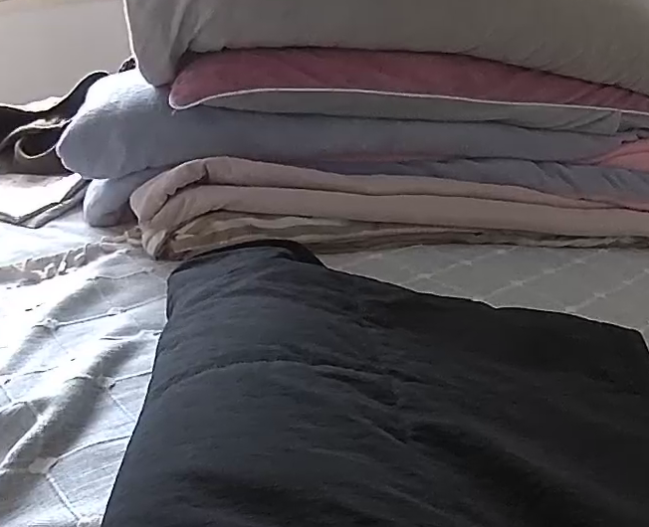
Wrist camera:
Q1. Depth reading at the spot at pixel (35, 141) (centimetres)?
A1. Roughly 107.6cm.

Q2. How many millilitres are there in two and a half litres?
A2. There are 2,500 millilitres in two and a half litres.

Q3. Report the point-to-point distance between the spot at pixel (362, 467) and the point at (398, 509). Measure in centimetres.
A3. About 2.5cm apart.

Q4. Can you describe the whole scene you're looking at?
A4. I see a bed with a pale cover, with a stack of folded bedding in grey, pink, blue and beige across the back. A dark piece of fabric lies flat in front of the stack, and bright light falls on the cover at the left.

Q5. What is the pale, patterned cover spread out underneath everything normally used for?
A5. It is normally used to cover and protect a bed.

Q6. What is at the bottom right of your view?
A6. A piece of black fabric

